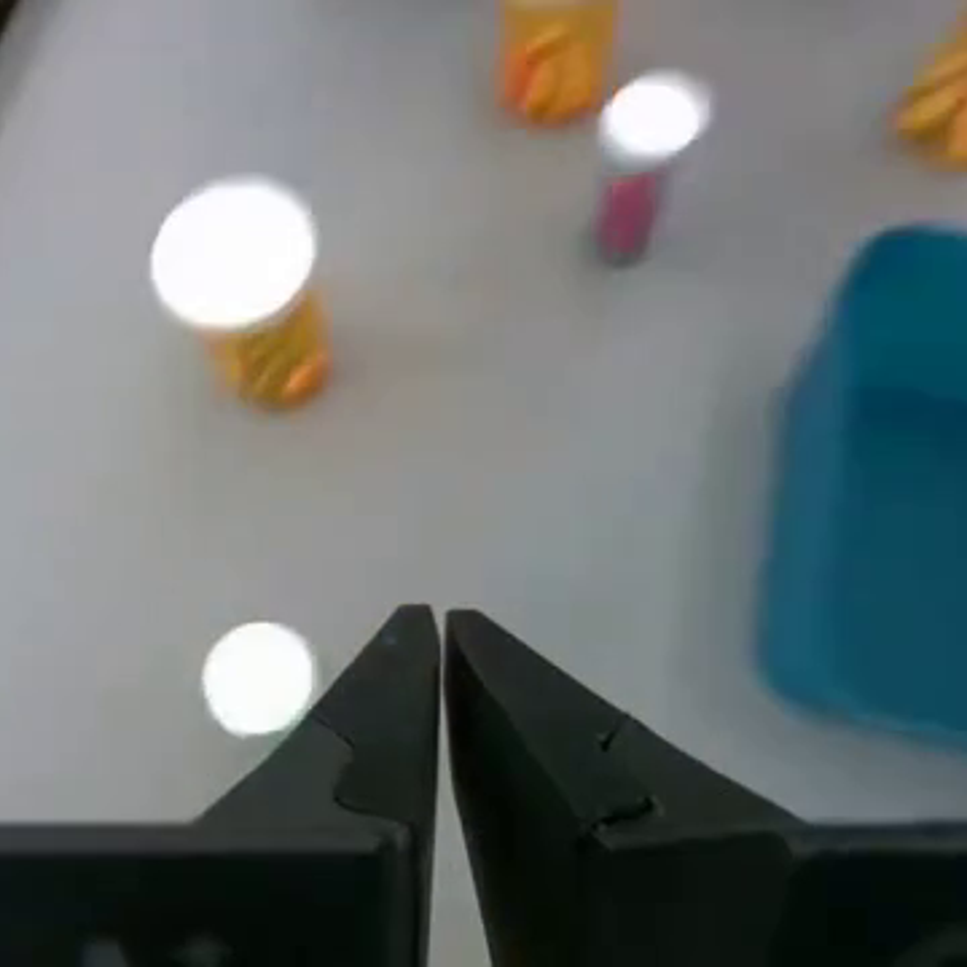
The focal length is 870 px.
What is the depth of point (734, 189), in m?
0.29
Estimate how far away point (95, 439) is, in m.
0.29
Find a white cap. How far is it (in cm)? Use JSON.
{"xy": [237, 240], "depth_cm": 23.2}
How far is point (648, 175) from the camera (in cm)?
24.9
